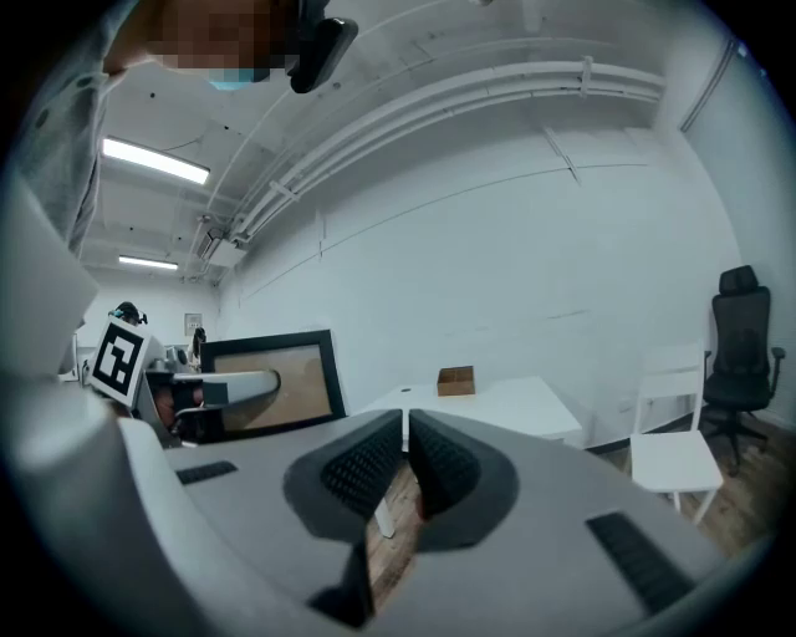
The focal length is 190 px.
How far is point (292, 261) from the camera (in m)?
2.258
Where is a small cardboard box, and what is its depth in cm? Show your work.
Pixel: (454, 381)
Opposite edges: (436, 383), (474, 380)
Span in the image = √((474 − 436)² + (383 − 380)²) = 38 px
Actual span ≈ 20.8 cm
Distance = focal length × actual span ÷ span in the image = 190 × 20.8 ÷ 38 = 104.0 cm
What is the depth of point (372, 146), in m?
1.330
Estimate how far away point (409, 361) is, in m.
1.478
